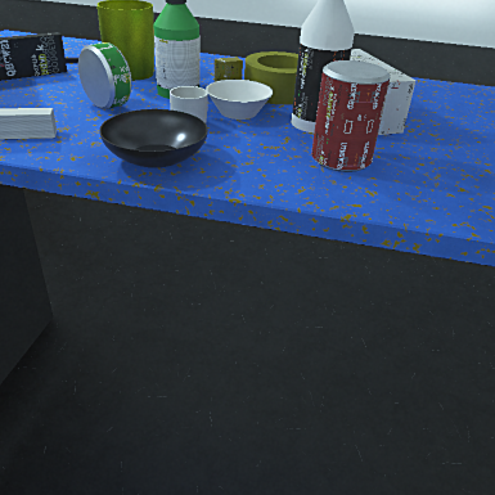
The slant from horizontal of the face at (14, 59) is 90 deg.
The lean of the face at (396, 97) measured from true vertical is 0 deg.
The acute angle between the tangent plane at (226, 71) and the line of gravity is 0 deg.
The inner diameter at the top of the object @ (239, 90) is 90 mm.
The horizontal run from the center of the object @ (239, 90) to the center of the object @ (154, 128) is 186 mm.
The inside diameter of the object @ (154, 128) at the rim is 119 mm.
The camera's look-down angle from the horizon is 36 deg.
